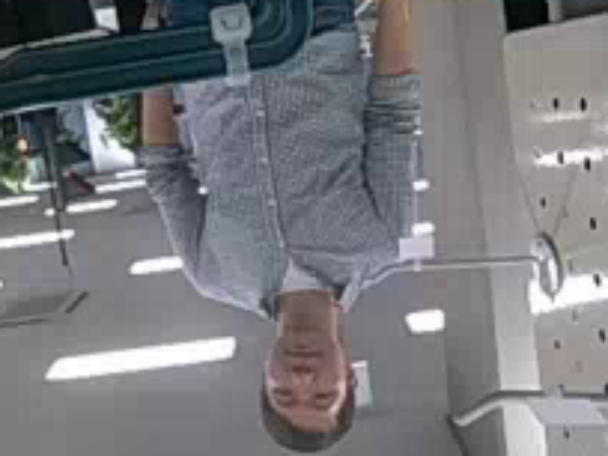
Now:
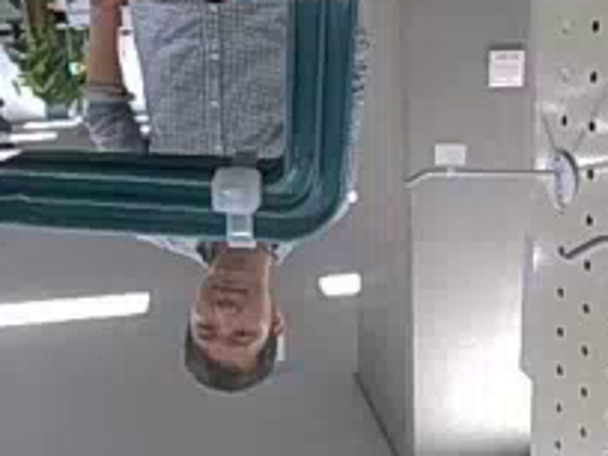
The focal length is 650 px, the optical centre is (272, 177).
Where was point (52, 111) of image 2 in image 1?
[139, 160]
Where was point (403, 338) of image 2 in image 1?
[491, 381]
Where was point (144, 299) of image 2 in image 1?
[229, 343]
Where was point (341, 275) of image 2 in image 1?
[425, 311]
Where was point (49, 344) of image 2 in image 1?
[139, 392]
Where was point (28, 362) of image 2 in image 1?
[119, 410]
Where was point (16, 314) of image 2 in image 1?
[108, 362]
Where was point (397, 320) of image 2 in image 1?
[483, 362]
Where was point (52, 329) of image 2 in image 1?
[142, 377]
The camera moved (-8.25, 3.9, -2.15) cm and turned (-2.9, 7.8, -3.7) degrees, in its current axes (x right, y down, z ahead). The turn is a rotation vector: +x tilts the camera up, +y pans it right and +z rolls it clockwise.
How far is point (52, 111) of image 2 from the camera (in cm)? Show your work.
Match in image 1: (139, 160)
Lens distortion: small
Corrected for the turn = (139, 160) rotated by (2.9, -7.8, 3.7) degrees = (46, 114)
Parallax in x = 46 − 52 = -6 px, too small to triangulate
Estimated depth ≈ 765.2 cm
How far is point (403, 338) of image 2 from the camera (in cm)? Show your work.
Match in image 1: (491, 381)
Lens distortion: small
Corrected for the turn = (491, 381) rotated by (2.9, -7.8, 3.7) degrees = (382, 349)
Parallax in x = 382 − 403 = -21 px
Pixels from centre = 382 − 272 = 110 px
Depth = (focal length × move right − pixels from centre × move ahead) / parallax = (650 × (-8.25) − 110 × (-2.15)) / (-21) = (-5362.5 − (-236.5)) / (-21) = -5126 / (-21) = 244.1 cm
